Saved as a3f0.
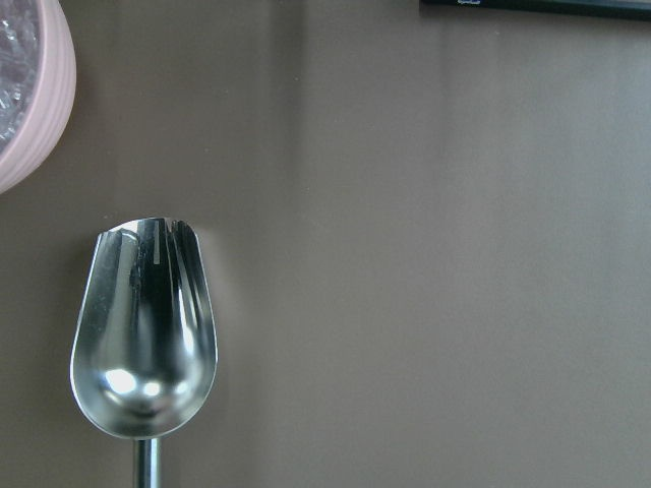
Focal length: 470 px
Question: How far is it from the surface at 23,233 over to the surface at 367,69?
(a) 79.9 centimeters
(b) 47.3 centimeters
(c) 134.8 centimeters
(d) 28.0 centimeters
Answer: (d)

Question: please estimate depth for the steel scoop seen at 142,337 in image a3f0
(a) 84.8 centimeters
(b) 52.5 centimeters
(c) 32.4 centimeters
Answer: (c)

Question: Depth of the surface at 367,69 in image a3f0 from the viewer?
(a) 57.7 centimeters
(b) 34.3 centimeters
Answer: (b)

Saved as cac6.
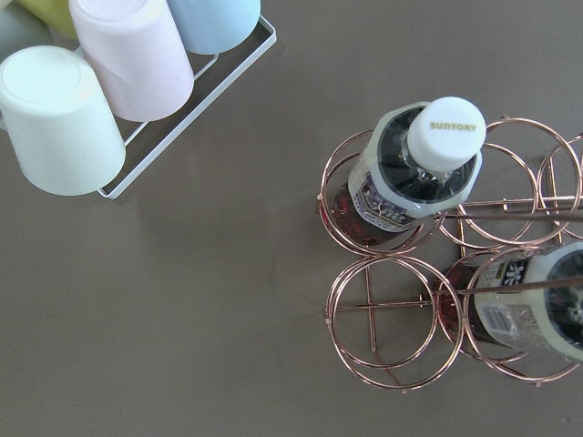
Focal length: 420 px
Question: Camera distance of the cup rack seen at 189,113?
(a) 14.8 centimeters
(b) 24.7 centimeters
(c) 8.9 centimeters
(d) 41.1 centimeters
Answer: (d)

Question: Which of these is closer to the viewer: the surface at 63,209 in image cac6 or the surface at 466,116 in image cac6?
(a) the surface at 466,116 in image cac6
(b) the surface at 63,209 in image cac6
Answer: (a)

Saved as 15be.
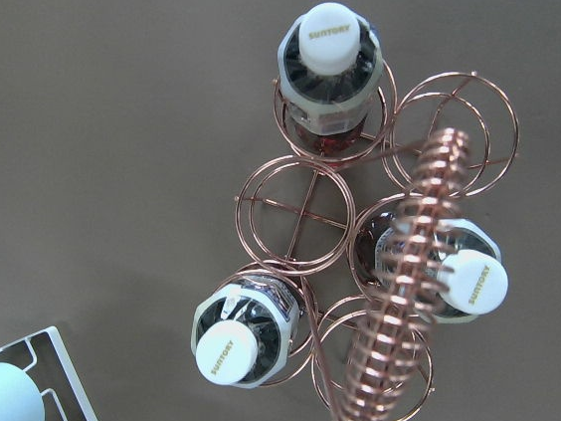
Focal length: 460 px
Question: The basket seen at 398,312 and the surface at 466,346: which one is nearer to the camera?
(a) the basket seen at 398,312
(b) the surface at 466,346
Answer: (a)

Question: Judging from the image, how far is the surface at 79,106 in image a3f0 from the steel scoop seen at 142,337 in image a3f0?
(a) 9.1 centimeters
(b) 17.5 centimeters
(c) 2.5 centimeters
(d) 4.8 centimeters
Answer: (b)

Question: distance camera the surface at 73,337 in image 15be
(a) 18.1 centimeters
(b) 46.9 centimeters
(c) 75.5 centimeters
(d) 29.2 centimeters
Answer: (b)

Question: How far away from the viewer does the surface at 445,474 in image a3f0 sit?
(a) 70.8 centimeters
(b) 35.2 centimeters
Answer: (b)

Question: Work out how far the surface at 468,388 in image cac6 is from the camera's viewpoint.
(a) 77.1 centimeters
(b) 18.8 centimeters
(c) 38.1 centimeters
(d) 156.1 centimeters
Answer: (c)

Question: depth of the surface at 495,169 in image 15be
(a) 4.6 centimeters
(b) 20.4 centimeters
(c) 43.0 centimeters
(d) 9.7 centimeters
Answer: (c)

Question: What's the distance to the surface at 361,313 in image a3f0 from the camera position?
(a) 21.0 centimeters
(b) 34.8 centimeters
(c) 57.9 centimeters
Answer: (b)

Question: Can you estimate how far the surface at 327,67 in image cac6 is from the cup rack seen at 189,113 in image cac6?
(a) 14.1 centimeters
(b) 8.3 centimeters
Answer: (a)

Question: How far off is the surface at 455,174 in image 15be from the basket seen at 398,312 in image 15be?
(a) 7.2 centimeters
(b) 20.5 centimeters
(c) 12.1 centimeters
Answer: (a)

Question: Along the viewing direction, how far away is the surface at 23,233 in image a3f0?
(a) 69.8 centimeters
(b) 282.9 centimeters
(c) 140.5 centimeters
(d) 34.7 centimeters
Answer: (d)

